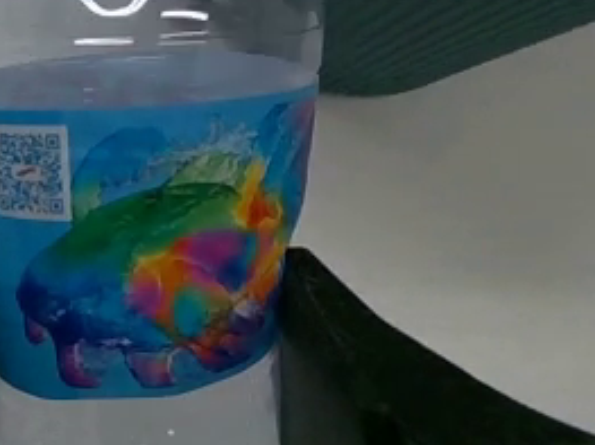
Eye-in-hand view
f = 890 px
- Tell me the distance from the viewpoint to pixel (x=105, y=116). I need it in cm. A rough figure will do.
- ~10 cm.
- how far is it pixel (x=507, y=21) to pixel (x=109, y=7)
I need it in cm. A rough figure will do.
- ~20 cm.
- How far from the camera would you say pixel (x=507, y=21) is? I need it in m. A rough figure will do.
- ~0.28 m.
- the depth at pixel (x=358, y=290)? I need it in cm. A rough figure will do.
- ~38 cm.
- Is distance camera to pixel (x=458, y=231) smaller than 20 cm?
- No.
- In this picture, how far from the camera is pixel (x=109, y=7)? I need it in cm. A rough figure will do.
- ~11 cm.
